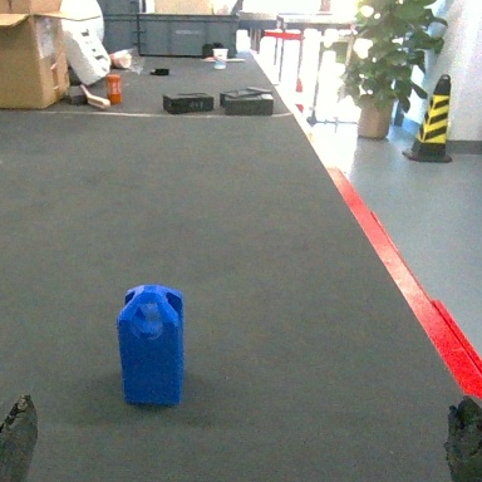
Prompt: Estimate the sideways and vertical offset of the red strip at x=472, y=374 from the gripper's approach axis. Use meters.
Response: Move 0.237 m right and 0.207 m down.

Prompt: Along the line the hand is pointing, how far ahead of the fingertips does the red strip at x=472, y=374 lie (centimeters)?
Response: It's 27.0 cm.

